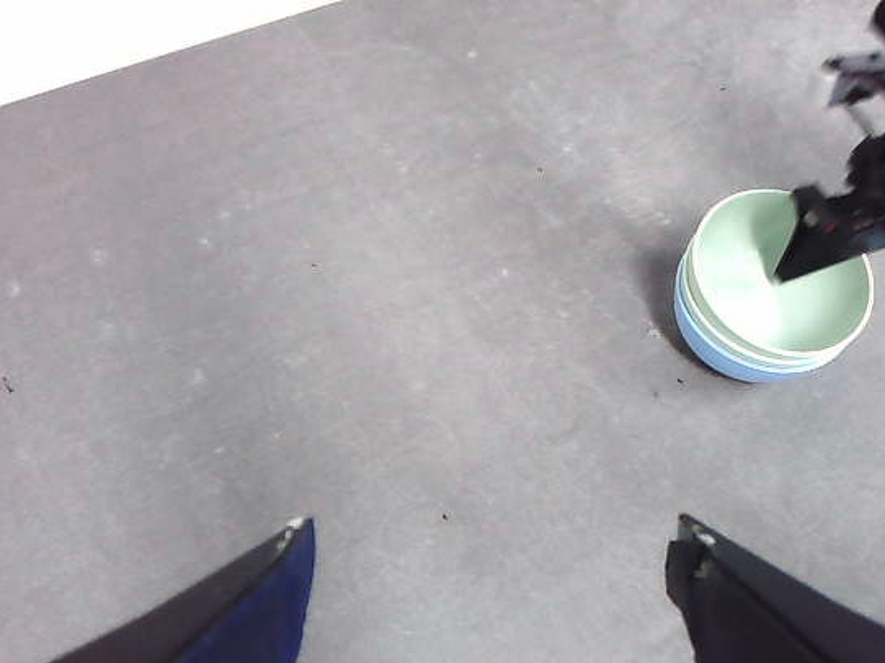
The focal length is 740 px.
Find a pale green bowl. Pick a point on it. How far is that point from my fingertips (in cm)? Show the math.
Where the fingertips would meet: pixel (493, 542), depth ≈ 13.3 cm
Pale green bowl: pixel (805, 317), depth ≈ 57.3 cm
Ahead = object depth − fingertip depth = 57.3 − 13.3 = 44.0 cm
Right of the fingertips ≈ 24.0 cm
Down from the fingertips ≈ -8.5 cm
Total distance = √(ahead² + right² + down²) = √(44.0² + 24.0² + (-8.5)²) = 50.8 cm
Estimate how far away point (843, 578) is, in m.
0.522
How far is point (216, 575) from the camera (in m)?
0.106
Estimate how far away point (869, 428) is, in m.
0.584
